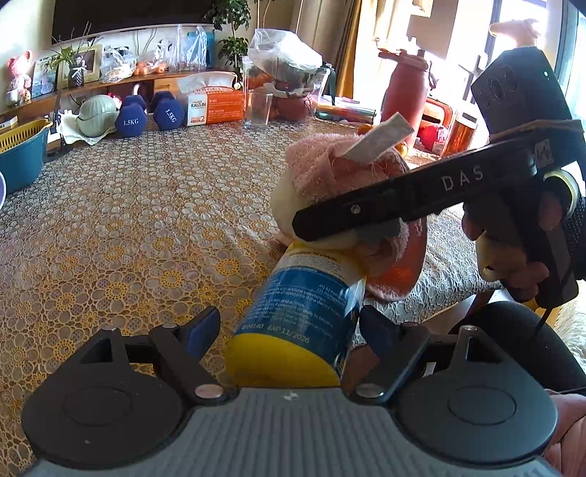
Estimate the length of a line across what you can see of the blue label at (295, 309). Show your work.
Actual size ≈ 4.8 cm
Opposite edges: (259, 295), (353, 332)
Apparent size = sqrt((353 - 259)^2 + (332 - 295)^2) = 101 px
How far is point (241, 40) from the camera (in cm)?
141.5
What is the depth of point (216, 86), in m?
0.483
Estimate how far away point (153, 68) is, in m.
1.247
